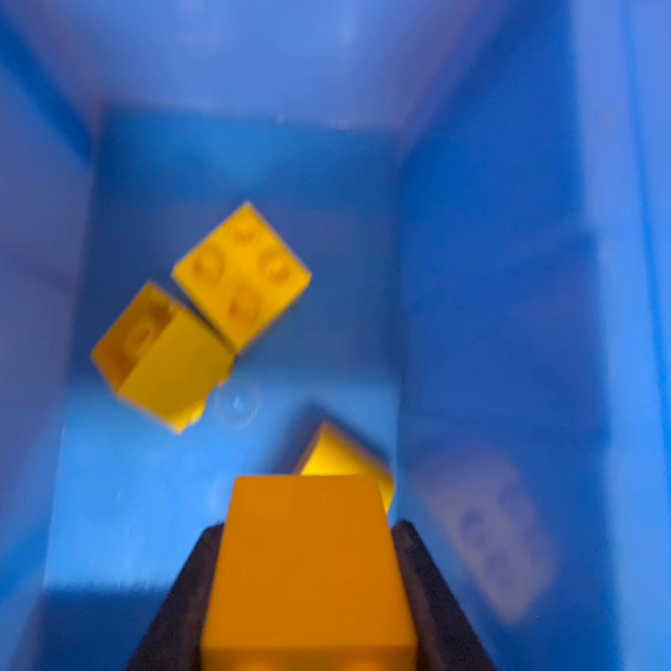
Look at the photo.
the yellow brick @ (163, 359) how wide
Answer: 4.3 cm.
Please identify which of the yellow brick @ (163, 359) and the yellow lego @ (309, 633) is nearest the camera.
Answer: The yellow lego.
